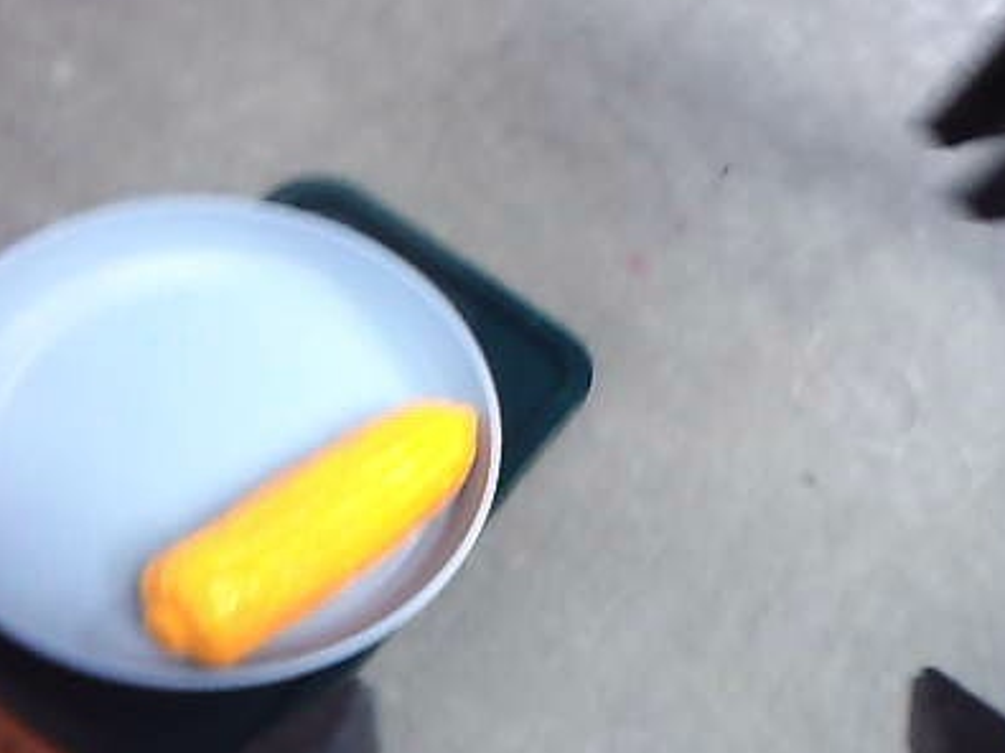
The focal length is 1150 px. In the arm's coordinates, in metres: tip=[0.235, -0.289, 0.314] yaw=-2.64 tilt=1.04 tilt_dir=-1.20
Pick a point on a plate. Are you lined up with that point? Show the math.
Plate: pixel (69, 380)
Spot straight below the gripper: below the image
Gap right in the image ≈ -0.165 m
Gap up in the image ≈ 0.232 m
Image right, in the arm's axes = (cos(yaw), sin(yaw)) = (cos(-2.64), sin(-2.64)) = (-0.877, -0.481)
Image up, in the arm's axes = (-sin(yaw), cos(yaw)) = (0.481, -0.877)
Move = gap right · image right + gap up · image up = -0.165 · (-0.877, -0.481) + 0.232 · (0.481, -0.877) = (0.256, -0.124) m
Goal = tip + move = (0.235, -0.289) + (0.256, -0.124) = (0.491, -0.413) m
Distance to move = √(0.256² + (-0.124)²) = 0.284 m
Lined up (within 0.02 m)? 0.284 ≥ 0.02, so no
